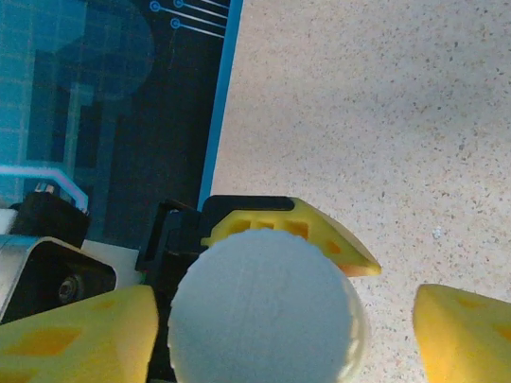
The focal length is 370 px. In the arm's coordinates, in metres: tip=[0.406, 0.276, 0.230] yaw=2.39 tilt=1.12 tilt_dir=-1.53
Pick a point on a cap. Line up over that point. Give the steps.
Cap: at (263, 309)
Going straight down, the gripper lands at: (284, 303)
Gap right in the picture ≈ 0.011 m (measured parallel to the ground, though from here the point appears left of the landing spot)
Gap up in the picture ≈ 0.000 m
Picture right, in the arm's axes = (cos(yaw), sin(yaw)) = (cos(2.39), sin(2.39)) = (-0.731, 0.683)
Picture up, in the arm's axes = (-sin(yaw), cos(yaw)) = (-0.683, -0.731)
Move = gap right · picture right + gap up · picture up = 0.011 · (-0.731, 0.683) + 0.000 · (-0.683, -0.731) = (-0.008, 0.008) m
Target = tip + move = (0.406, 0.276) + (-0.008, 0.008) = (0.398, 0.284) m
Distance to move = √((-0.008)² + 0.008²) = 0.011 m
Lined up before moving (within 0.02 m)? 0.011 < 0.02, so yes
